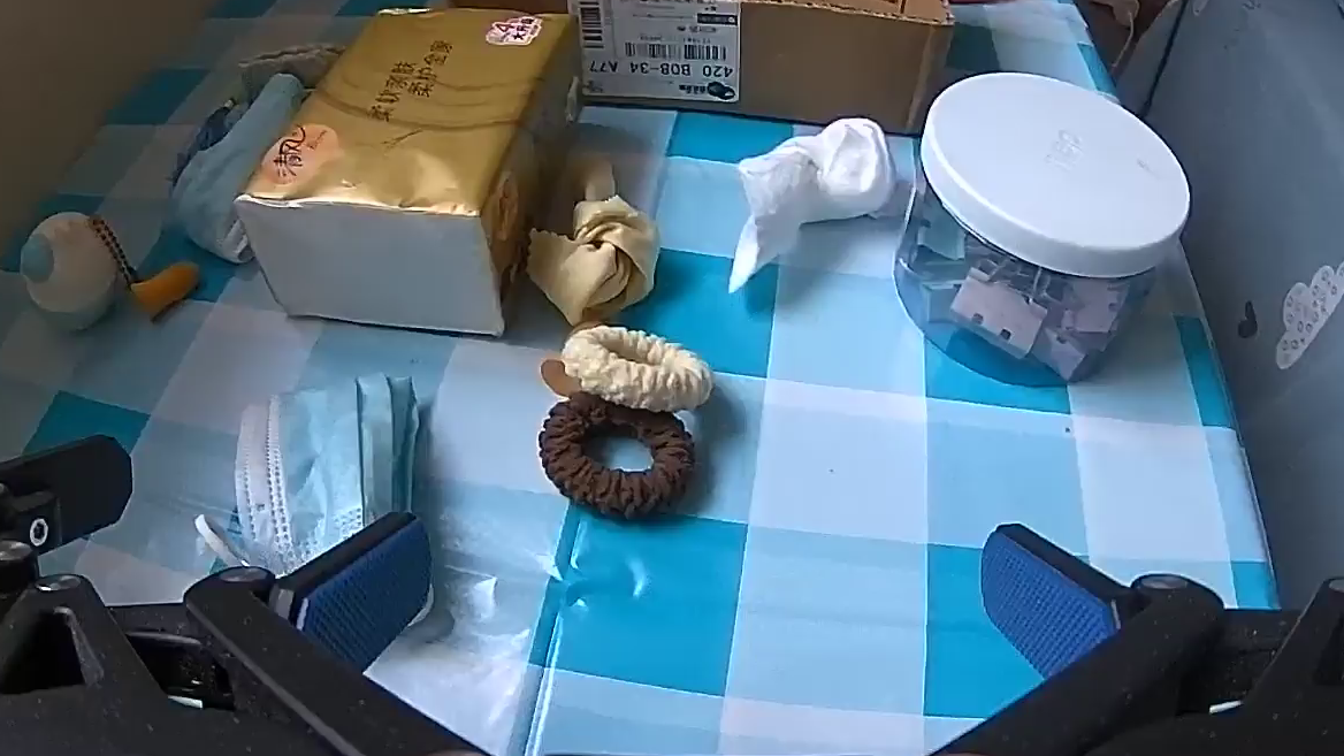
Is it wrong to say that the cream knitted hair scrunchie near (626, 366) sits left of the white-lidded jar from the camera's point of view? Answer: No.
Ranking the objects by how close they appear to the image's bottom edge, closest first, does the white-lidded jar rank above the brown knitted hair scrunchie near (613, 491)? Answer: No.
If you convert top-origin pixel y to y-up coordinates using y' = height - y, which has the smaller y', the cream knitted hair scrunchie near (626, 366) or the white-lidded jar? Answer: The cream knitted hair scrunchie.
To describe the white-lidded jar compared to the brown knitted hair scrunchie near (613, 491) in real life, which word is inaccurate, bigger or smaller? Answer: Smaller.
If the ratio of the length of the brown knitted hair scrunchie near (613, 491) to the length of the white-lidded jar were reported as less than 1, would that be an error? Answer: No.
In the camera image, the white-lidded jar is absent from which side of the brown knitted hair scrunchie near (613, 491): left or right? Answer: Left.
